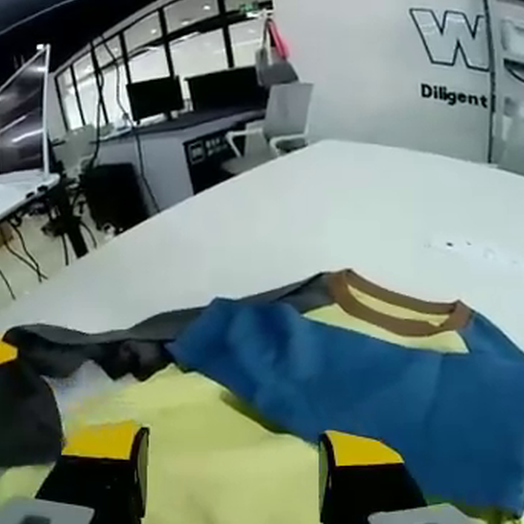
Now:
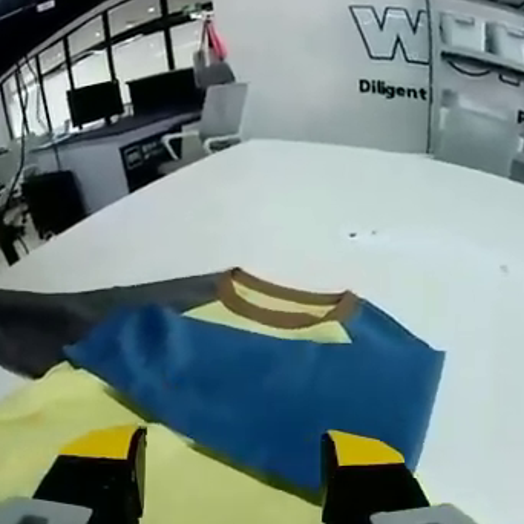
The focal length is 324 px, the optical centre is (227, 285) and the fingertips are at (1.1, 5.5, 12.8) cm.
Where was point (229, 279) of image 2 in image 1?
[343, 281]
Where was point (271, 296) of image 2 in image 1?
[386, 302]
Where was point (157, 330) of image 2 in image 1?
[276, 331]
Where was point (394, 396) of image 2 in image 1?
[507, 410]
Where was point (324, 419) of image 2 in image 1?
[443, 432]
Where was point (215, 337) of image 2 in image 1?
[339, 342]
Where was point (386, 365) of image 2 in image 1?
[499, 378]
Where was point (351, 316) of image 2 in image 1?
[466, 326]
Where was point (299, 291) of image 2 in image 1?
[413, 299]
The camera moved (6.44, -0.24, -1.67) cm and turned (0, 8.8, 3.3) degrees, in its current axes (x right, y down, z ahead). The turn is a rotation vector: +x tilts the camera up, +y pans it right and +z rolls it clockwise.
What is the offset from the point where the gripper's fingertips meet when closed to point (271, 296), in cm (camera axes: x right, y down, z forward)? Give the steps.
In image 1: (386, 302)
Lens distortion: too large to triangulate
Depth by eye ≈ 32.5 cm
Right of the camera = (x − centre x) × depth ÷ focal length = (271 − 227) × 32.5 ÷ 324 = 4.4 cm
Down from the camera = (y − centre y) × depth ÷ focal length = (296 − 285) × 32.5 ÷ 324 = 1.1 cm
From the fingertips = (right, down, depth) − fingertips = (4.4, 1.1, 32.5) − (1.1, 5.5, 12.8) = (3.3, -4.4, 19.7) cm
Between the fingers? no
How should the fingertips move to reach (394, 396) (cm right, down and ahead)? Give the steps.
In image 1: (507, 410)
Lens distortion: too large to triangulate
Depth by eye ≈ 20.7 cm
Right of the camera ≈ 12.3 cm
Down from the camera ≈ 8.1 cm
From the fingertips = (right, down, depth) − fingertips = (12.3, 8.1, 20.7) − (1.1, 5.5, 12.8) = (11.2, 2.6, 7.9) cm
Between the fingers? no
